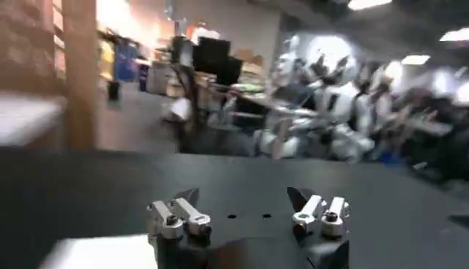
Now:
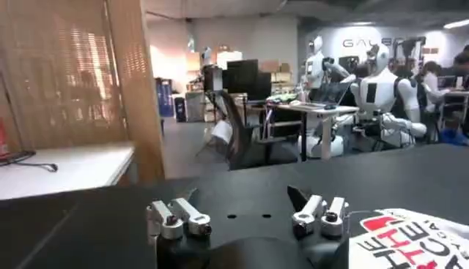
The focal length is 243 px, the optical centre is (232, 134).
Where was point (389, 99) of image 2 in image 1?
[345, 112]
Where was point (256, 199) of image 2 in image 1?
[180, 192]
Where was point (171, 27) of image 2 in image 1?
out of view
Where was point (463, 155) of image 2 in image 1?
[399, 179]
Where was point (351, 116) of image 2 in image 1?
[309, 121]
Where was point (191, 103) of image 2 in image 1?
[156, 73]
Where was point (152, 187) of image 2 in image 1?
[58, 156]
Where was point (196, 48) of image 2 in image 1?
[173, 17]
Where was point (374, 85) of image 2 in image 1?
[336, 95]
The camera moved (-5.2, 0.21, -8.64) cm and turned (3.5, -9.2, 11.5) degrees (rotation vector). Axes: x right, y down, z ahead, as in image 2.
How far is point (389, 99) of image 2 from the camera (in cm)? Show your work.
In image 1: (345, 112)
Lens distortion: small
Without the rotation = (345, 112) rotated by (-3.5, 9.2, -11.5) degrees = (389, 97)
Shift in y = 97 - 99 = -2 px, too small to triangulate
Depth ≈ 191.5 cm
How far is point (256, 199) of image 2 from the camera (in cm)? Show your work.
In image 1: (180, 192)
Lens distortion: small
Without the rotation = (180, 192) rotated by (-3.5, 9.2, -11.5) degrees = (233, 212)
Shift in x = 233 - 256 = -23 px
Pixels from centre = 233 - 232 = 1 px
Depth = (focal length * move right - pixels from centre * move ahead) / shift = (243 * (-5.2) - 1 * (-8.64)) / (-23) = (-1263.6 - (-8.64)) / (-23) = -1254.96 / (-23) = 54.6 cm
